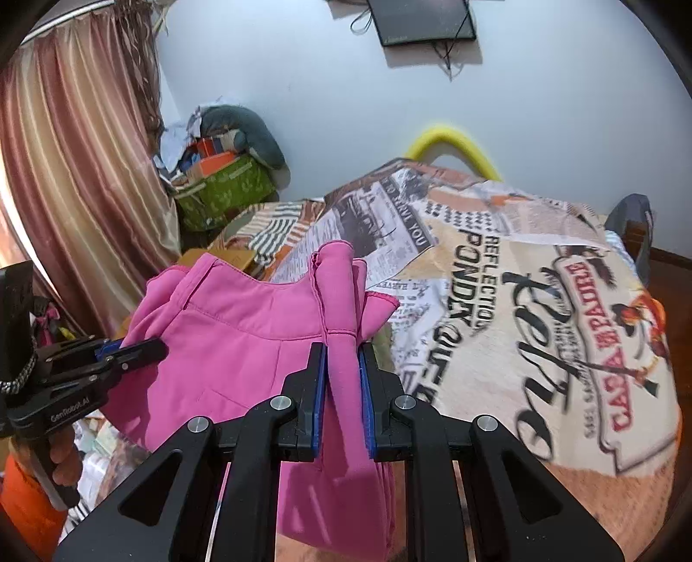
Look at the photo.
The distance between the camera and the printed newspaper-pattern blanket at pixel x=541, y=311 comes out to 262mm.
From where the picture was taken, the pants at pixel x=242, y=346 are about 173mm away.
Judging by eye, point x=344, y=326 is 116mm from the camera.
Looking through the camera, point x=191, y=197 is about 1233mm away.
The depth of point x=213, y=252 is 730mm.
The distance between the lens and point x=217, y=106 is 1106mm.
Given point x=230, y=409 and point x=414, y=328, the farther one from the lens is point x=414, y=328.
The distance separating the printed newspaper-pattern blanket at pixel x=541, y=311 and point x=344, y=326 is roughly 290mm.
